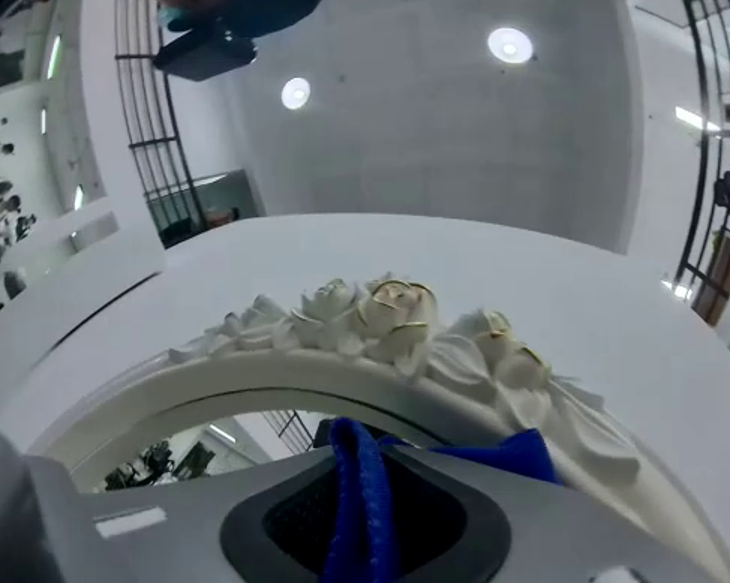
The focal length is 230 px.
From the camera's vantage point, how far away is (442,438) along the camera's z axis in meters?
0.099

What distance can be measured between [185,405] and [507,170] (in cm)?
382.0

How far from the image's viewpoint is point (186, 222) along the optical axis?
3.047m

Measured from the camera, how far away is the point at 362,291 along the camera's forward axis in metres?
0.151

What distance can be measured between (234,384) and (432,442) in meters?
0.144

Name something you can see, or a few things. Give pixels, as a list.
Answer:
- white rose-carved vanity mirror [387, 315]

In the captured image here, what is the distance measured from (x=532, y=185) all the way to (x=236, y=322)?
3.838 m

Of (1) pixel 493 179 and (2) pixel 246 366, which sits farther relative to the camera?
(1) pixel 493 179

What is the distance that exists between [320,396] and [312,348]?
35mm

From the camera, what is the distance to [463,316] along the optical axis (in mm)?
115

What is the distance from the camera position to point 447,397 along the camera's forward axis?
94mm

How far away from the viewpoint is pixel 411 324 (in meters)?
0.121

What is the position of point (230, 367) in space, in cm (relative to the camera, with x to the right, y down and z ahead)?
(-10.1, 5.4, 14.8)

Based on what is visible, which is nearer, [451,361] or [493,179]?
[451,361]

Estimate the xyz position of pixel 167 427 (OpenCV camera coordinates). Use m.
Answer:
(-0.184, 0.115, 0.144)

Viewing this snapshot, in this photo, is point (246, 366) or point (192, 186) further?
point (192, 186)

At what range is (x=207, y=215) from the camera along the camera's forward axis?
3.392m

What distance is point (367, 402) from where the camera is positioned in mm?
127
